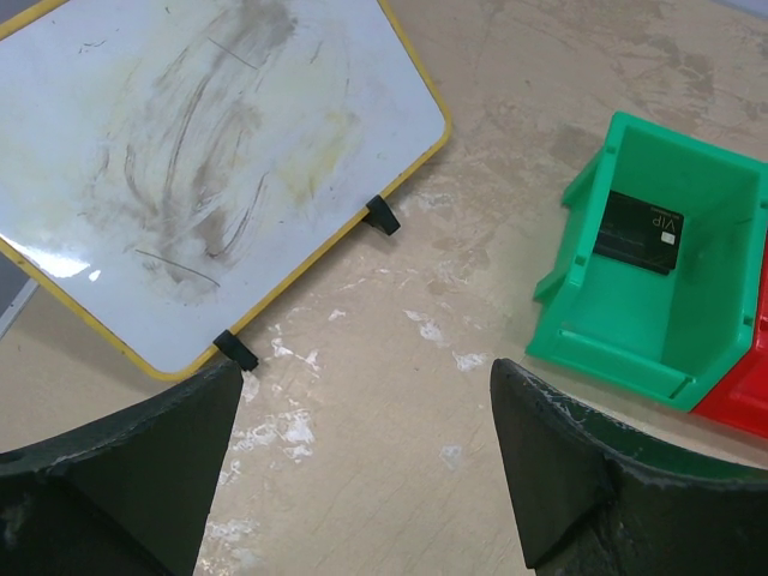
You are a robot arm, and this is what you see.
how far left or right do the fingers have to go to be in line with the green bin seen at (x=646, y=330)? 21.2 cm right or so.
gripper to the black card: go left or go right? The answer is right.
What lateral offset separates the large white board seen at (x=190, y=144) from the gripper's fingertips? Just about 11.8 cm left.
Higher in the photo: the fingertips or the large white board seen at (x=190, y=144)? In the photo, the large white board seen at (x=190, y=144) appears higher than the fingertips.
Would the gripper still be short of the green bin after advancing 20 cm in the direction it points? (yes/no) No.
